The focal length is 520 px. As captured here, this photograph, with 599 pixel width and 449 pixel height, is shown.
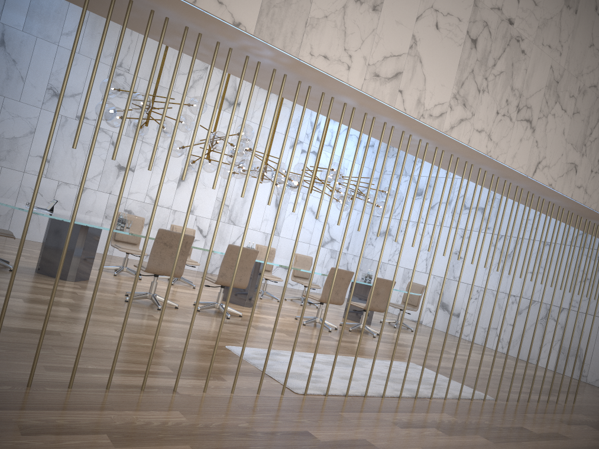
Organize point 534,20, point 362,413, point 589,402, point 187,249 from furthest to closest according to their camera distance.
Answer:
1. point 589,402
2. point 187,249
3. point 534,20
4. point 362,413

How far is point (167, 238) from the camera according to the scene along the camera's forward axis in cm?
654

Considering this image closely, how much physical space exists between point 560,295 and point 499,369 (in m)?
2.79

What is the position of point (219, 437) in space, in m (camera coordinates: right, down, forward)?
(-0.48, 1.27, 3.13)

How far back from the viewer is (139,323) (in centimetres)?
555

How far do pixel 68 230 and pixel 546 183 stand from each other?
15.8 feet

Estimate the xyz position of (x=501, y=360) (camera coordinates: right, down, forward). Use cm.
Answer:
(382, 258, 990)

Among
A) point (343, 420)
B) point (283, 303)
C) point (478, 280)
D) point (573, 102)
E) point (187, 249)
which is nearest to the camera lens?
point (343, 420)

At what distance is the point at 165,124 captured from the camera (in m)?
8.13

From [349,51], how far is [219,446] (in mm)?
2858

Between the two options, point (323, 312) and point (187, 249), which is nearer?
point (187, 249)

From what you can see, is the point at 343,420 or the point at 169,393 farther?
the point at 343,420

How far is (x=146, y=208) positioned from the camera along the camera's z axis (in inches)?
446

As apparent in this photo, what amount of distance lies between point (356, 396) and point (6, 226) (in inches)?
314

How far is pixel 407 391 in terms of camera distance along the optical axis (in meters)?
5.44

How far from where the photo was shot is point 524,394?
22.9 ft

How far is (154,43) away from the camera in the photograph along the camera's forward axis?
433 inches

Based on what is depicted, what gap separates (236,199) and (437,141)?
8.08m

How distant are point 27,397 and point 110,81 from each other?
1937 mm

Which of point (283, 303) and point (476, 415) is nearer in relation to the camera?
point (476, 415)

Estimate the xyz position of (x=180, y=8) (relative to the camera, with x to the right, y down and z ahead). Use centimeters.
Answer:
(-76, -137, 332)

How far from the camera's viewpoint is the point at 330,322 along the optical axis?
8555 millimetres

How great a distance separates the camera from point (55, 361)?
3.73m
